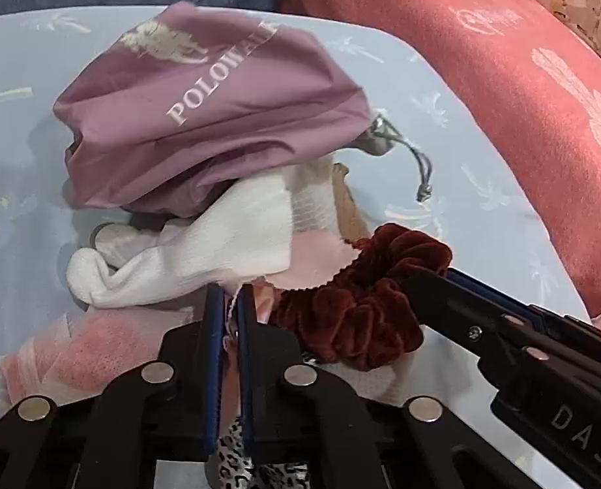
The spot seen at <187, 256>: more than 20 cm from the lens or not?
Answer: Nope.
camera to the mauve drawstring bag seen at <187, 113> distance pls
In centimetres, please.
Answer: About 11.5 cm.
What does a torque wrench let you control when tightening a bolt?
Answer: How much turning force is applied
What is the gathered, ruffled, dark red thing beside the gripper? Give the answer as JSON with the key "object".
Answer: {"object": "velvet scrunchie"}
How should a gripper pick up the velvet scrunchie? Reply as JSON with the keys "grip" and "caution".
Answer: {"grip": "pinch a fold of the gathered fabric gently", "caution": "check that no neighbouring cloth is caught before lifting"}
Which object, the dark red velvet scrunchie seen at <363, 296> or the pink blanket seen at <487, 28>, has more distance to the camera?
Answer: The pink blanket.
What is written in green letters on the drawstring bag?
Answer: The letters are pale, not green; they seem to read POLOWALK.
